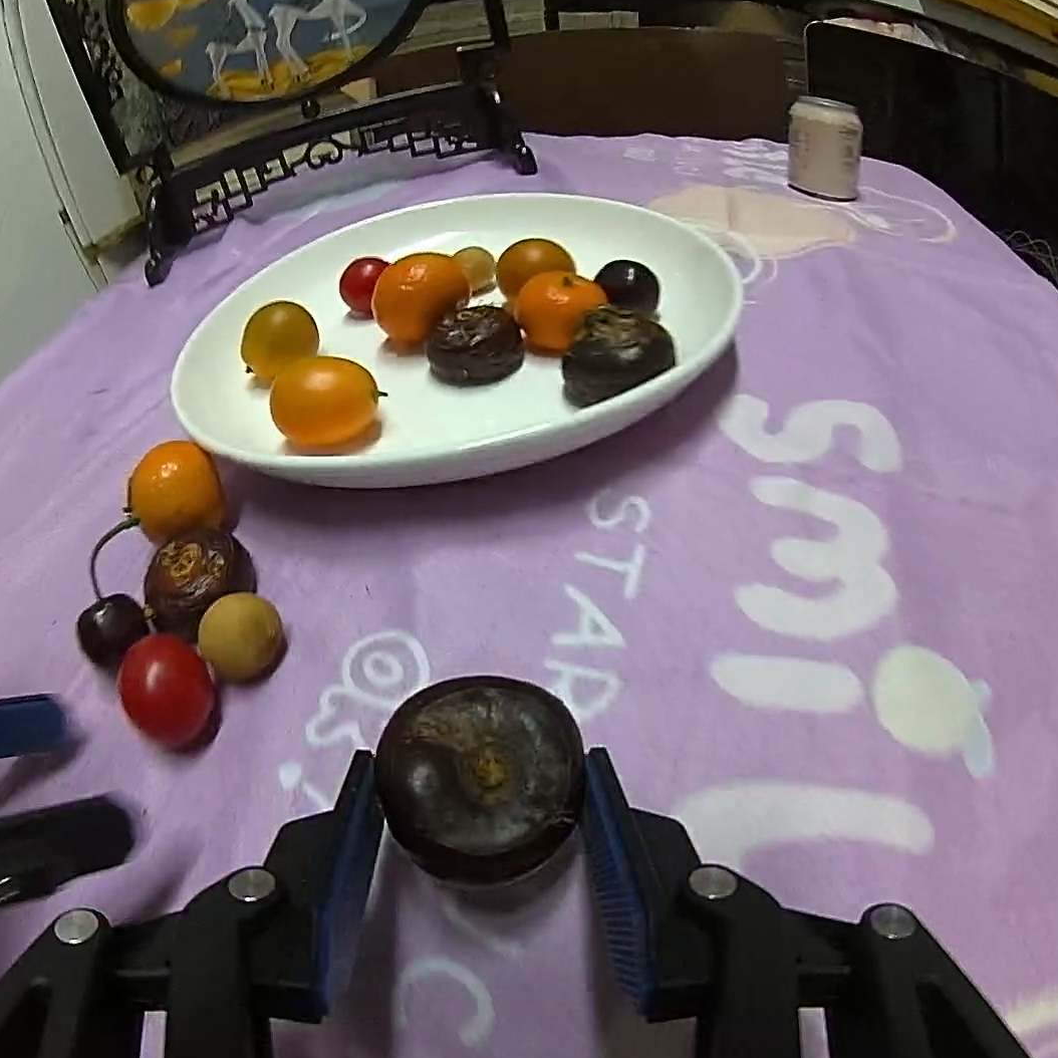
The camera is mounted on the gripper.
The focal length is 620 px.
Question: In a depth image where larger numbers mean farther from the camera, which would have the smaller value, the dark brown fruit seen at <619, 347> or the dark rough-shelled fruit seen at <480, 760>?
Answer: the dark rough-shelled fruit

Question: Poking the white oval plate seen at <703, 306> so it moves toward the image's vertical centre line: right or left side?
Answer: right

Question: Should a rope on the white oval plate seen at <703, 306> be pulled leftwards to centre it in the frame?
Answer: yes

